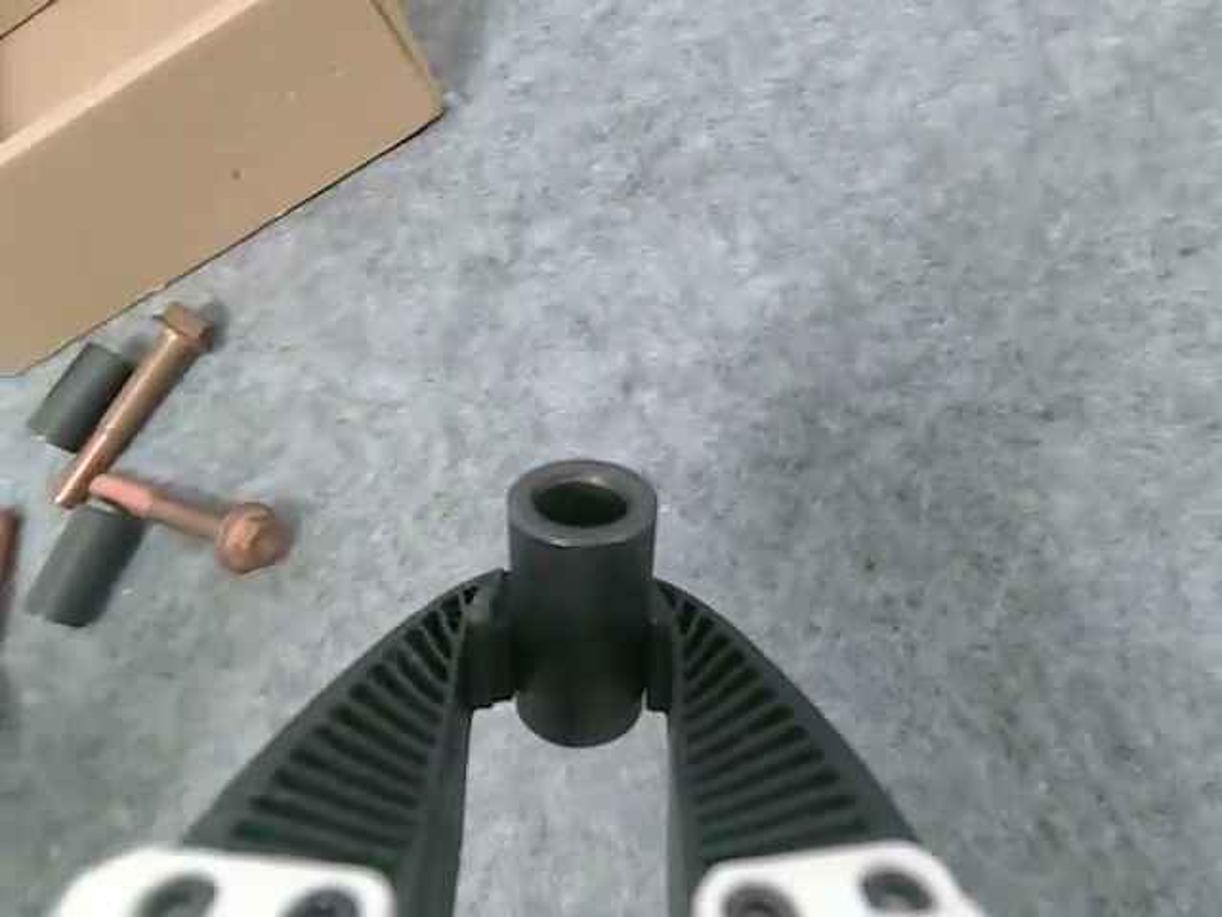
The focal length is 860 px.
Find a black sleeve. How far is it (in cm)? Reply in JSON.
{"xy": [579, 545], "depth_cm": 10.6}
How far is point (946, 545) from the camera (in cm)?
21.0
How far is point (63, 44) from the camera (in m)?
0.366
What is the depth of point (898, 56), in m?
0.259
